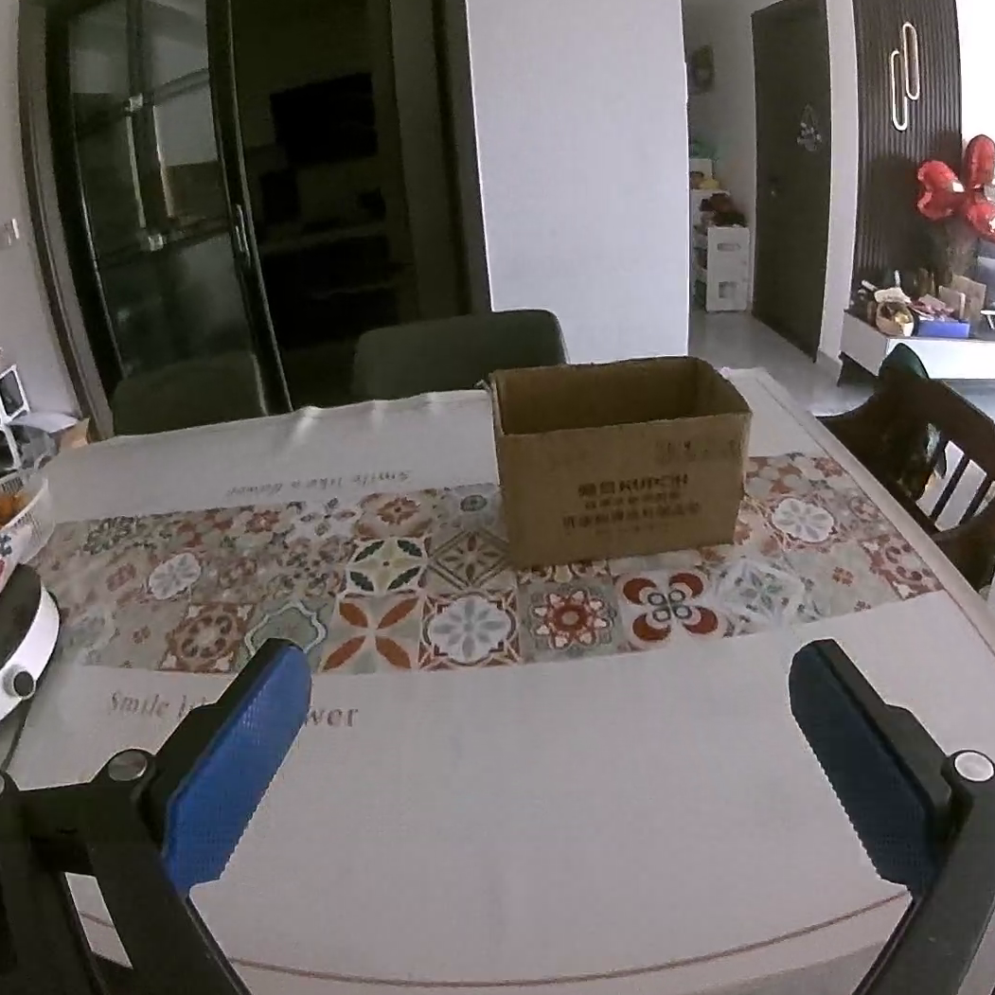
To fit around the cardboard box at pixel 628,456, the fingers should spread 8.7 in.
From the look of it, the patterned tile runner is 22.0 in from the camera.
